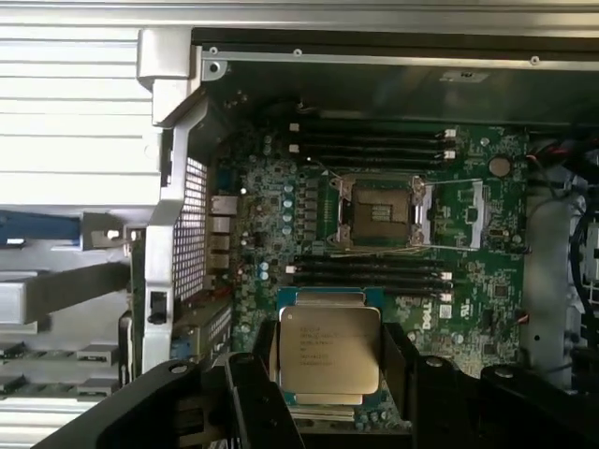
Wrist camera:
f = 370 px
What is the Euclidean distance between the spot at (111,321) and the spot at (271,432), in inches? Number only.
14.8
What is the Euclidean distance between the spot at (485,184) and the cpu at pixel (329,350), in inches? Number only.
11.7
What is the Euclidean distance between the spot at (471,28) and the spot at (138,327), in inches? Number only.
17.4
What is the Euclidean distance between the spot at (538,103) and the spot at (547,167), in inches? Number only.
4.3
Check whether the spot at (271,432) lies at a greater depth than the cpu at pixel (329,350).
no
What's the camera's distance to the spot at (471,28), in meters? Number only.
0.382
